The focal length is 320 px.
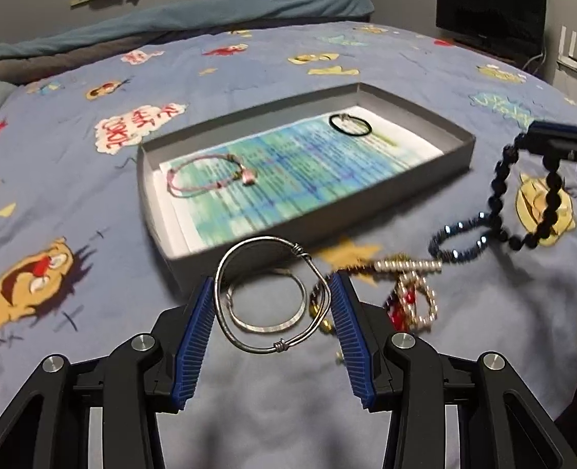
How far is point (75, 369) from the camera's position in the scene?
66mm

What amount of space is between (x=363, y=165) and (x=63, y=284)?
0.286m

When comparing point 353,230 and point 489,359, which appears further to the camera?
point 353,230

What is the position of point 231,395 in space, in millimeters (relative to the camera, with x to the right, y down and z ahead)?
(-30, 90, 158)

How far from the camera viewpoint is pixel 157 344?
0.243 ft

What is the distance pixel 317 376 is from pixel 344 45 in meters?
0.817

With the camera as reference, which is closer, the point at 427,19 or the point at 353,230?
the point at 353,230

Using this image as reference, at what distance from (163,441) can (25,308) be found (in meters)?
0.148

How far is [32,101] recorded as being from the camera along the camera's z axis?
55.6cm

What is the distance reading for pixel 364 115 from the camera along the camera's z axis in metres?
0.376

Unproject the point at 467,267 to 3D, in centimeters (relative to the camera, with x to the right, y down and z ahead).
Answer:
(14.0, 2.8, 21.9)

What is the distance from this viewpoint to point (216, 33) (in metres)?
1.011

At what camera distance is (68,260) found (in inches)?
8.59

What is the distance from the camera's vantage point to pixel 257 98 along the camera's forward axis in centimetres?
44.7

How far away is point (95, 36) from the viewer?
2.706 feet

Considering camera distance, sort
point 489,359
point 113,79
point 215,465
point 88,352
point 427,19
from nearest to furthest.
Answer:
point 489,359
point 215,465
point 88,352
point 113,79
point 427,19

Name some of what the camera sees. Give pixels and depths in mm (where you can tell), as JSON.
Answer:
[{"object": "silver wire bangle", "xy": [260, 255]}, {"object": "shallow grey tray", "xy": [419, 173], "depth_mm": 236}, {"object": "rolled blue blanket", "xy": [224, 14], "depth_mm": 992}, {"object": "pink bracelet", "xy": [206, 175]}, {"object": "TV", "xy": [491, 3], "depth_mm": 1023}, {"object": "black ring-shaped band", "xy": [350, 124]}]

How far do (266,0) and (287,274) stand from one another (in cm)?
127.6
